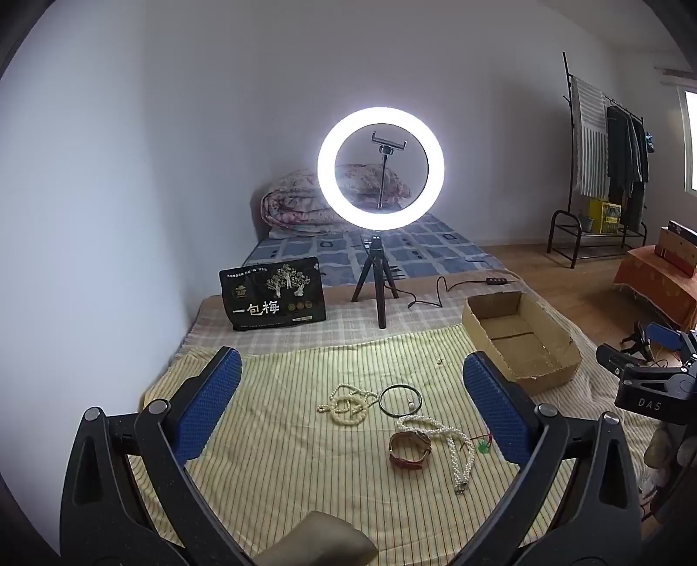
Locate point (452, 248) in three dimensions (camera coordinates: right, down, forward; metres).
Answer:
(0.435, -0.108, 1.071)

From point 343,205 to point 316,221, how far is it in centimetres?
78.0

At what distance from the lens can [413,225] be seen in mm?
1430

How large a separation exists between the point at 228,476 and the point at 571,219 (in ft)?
8.275

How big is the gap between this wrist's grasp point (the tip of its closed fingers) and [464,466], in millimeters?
310

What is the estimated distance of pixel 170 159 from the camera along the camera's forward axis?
527 millimetres

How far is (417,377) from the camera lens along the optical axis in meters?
0.445

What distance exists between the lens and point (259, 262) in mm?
1074

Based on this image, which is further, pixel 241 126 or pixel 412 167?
pixel 412 167

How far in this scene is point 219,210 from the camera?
33.78 inches

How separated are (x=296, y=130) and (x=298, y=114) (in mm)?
113

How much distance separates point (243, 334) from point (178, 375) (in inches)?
7.44

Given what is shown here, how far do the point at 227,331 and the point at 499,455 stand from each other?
609 millimetres

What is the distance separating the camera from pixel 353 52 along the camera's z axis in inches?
52.14

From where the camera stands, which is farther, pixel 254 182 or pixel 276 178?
pixel 276 178

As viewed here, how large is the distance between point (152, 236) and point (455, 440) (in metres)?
0.690

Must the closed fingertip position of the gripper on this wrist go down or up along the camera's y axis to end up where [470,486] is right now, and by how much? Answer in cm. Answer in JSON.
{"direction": "down", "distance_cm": 24.1}

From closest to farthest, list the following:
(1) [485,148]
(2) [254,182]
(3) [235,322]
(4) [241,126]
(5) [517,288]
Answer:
(3) [235,322] < (5) [517,288] < (4) [241,126] < (2) [254,182] < (1) [485,148]

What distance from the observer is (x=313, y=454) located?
0.315 metres

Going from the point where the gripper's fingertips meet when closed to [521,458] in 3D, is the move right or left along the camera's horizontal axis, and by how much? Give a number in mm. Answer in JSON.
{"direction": "right", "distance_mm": 53}

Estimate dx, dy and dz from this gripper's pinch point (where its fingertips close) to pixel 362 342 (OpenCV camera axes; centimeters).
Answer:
(2.6, 10.5, 40.7)

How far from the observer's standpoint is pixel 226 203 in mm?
919

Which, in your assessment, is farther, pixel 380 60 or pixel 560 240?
pixel 560 240

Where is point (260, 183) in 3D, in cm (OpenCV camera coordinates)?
(-50.3, -51.4, 139.6)

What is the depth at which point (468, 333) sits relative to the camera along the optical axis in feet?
1.740

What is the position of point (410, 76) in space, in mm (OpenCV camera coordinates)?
(409, -1326, 1408)

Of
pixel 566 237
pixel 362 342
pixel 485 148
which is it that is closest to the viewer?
pixel 362 342
